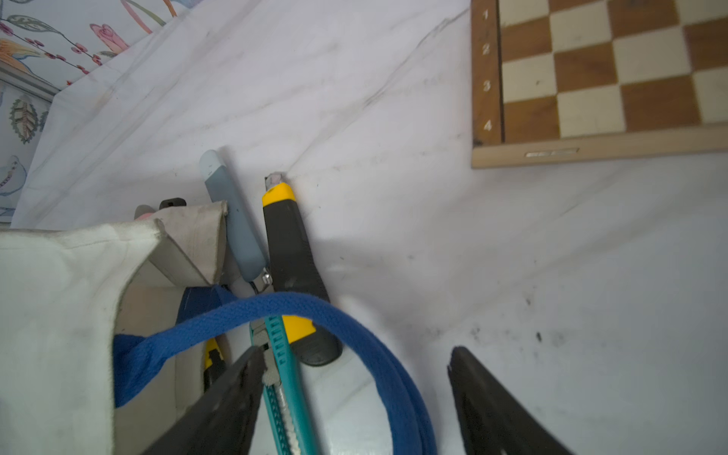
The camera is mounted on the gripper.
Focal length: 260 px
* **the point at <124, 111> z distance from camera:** 16.2 in.
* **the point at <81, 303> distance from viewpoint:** 6.1 in.
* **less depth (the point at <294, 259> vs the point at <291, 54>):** The point at <294, 259>.
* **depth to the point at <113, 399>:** 5.4 in.
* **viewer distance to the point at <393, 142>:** 8.2 in.
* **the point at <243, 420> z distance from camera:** 3.2 in.
